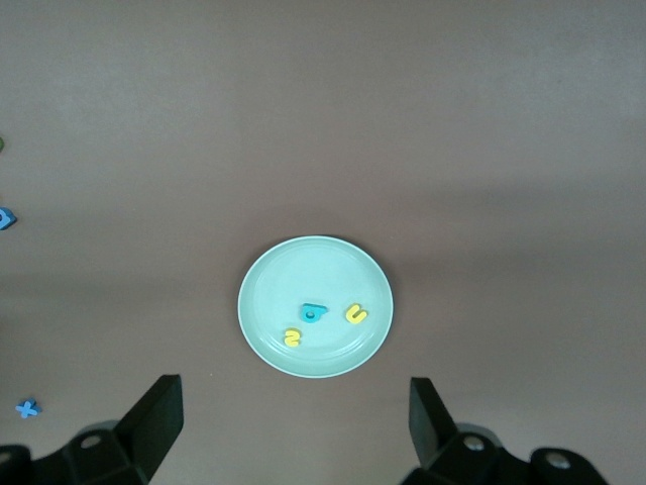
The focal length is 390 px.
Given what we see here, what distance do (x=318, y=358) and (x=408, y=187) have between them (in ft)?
0.846

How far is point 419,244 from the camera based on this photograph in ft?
1.644

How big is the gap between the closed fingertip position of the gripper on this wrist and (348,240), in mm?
344

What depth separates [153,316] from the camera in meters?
0.526

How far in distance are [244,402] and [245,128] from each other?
38.2 cm

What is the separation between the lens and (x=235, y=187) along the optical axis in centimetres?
47.8

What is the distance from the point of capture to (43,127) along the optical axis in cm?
45.7

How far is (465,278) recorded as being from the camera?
515 millimetres

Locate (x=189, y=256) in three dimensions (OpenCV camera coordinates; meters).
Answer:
(-0.175, 0.015, 0.502)

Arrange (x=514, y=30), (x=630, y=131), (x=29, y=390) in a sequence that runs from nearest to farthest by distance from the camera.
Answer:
(x=514, y=30) → (x=630, y=131) → (x=29, y=390)

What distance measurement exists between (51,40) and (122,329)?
359 mm

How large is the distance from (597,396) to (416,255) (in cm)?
35.7

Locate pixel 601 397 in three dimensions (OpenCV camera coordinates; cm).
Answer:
(40.5, 22.6, 56.9)

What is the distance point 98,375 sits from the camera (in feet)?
1.806

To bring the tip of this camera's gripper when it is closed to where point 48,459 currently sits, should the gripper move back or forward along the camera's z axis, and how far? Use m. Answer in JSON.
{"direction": "back", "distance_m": 0.057}

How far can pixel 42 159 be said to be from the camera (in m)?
0.467

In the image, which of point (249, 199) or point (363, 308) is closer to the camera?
point (249, 199)

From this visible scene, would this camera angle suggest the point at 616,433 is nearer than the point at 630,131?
No

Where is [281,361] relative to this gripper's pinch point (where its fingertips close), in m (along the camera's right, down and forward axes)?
(-0.049, 0.098, 0.364)

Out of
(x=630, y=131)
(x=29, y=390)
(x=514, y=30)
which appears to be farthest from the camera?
(x=29, y=390)

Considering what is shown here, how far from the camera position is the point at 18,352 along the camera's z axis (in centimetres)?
53.8

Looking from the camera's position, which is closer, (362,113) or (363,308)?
(362,113)

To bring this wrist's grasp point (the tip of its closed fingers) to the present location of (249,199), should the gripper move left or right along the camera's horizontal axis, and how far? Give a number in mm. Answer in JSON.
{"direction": "left", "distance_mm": 83}

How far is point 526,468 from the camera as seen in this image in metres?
0.100

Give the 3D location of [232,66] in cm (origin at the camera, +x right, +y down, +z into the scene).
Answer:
(-10.5, -20.2, 44.1)

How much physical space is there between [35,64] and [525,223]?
61.2 cm

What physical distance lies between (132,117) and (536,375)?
0.636 meters
